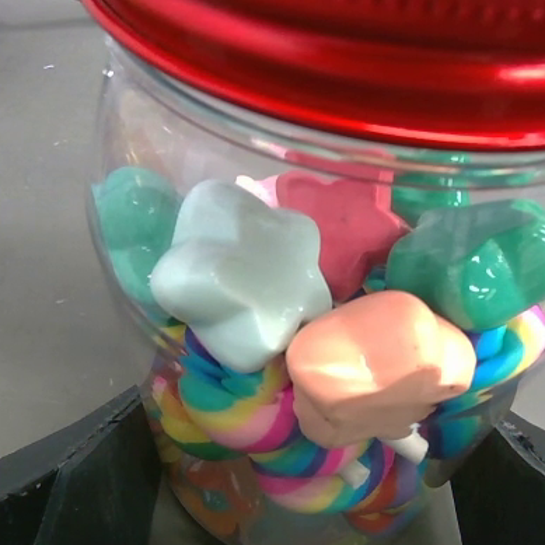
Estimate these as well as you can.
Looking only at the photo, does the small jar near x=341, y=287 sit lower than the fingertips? No
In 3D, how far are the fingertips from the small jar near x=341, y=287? About 3.4 inches
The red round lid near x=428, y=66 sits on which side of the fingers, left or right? Right
